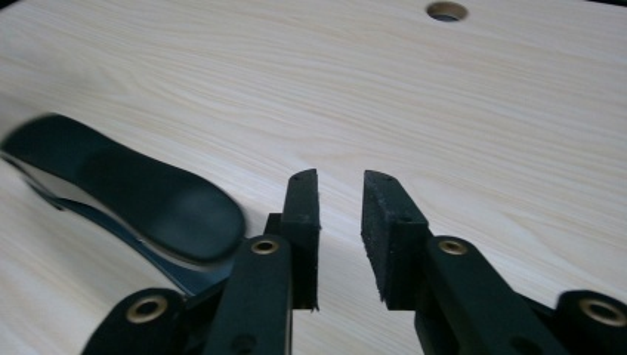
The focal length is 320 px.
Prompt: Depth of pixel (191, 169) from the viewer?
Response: 26.3 cm, roughly.

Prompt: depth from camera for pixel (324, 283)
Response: Maybe 20.5 cm.

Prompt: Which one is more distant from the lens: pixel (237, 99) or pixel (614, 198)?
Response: Pixel (237, 99) is farther.

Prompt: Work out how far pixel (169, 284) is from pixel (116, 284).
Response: It comes to 3.6 cm.

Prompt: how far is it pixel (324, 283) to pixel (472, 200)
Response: That's roughly 12.4 cm.

